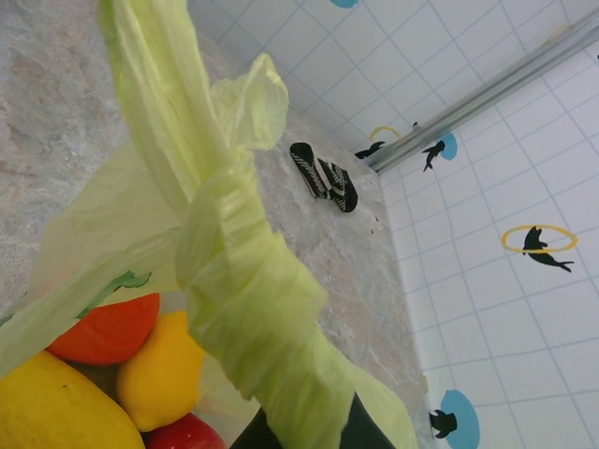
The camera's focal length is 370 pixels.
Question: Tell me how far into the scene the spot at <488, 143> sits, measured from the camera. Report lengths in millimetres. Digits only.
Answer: 733

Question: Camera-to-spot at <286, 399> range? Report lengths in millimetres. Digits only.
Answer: 63

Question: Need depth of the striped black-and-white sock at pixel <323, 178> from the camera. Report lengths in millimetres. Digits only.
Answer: 625

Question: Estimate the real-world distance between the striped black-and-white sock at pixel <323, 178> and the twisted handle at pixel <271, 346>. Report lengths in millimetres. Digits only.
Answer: 568

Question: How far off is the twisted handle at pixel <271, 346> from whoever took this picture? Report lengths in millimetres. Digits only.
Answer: 68

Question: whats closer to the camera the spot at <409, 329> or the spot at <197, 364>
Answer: spot at <197, 364>

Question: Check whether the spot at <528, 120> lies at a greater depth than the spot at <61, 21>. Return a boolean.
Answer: true

